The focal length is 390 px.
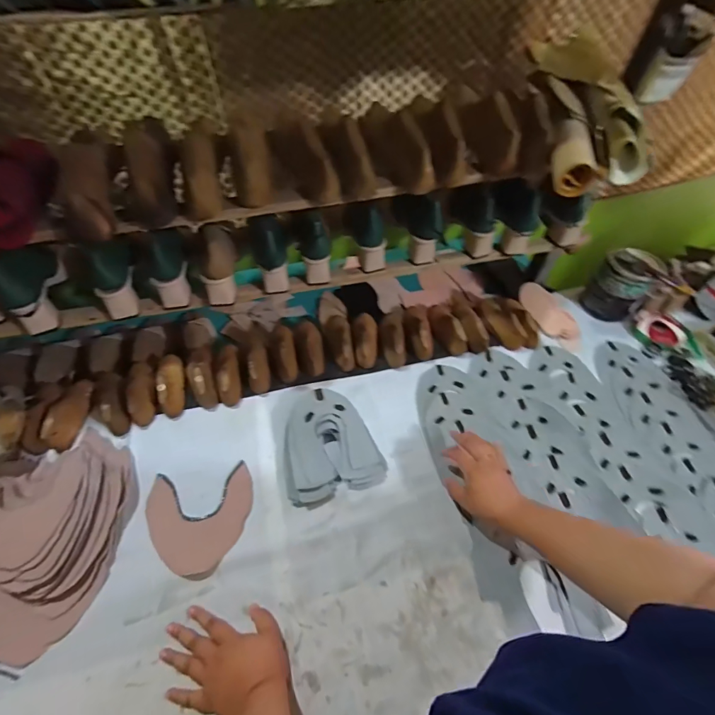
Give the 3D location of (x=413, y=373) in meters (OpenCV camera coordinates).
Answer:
(0.114, 0.032, 0.799)

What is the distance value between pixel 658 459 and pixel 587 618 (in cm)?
31.6

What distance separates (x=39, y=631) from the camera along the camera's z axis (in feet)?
1.788

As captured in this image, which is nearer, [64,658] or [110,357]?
[64,658]

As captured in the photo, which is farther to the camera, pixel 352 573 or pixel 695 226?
pixel 695 226

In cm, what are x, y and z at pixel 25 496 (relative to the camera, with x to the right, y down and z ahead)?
(-52.4, 21.9, 62.2)

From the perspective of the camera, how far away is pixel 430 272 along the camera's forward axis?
1172 mm

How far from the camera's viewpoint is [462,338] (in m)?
0.801

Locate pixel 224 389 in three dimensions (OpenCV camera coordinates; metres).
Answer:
(-0.241, 0.058, 0.715)

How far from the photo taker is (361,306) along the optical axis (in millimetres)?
1181

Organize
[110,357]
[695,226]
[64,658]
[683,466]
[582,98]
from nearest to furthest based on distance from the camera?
[64,658]
[582,98]
[683,466]
[110,357]
[695,226]

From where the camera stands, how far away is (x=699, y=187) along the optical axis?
1.316 meters

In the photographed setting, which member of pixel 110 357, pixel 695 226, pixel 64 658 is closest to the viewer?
pixel 64 658

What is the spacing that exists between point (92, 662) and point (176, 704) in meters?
0.130

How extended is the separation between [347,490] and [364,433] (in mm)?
103

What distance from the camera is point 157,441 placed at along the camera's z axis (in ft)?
2.345

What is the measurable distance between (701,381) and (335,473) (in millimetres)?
732

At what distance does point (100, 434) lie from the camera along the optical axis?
72.7 cm

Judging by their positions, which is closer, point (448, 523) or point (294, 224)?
point (448, 523)

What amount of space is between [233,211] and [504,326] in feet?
1.875

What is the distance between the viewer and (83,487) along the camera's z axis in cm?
62.7

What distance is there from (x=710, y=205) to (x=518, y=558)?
1.442 meters

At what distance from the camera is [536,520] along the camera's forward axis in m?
0.500
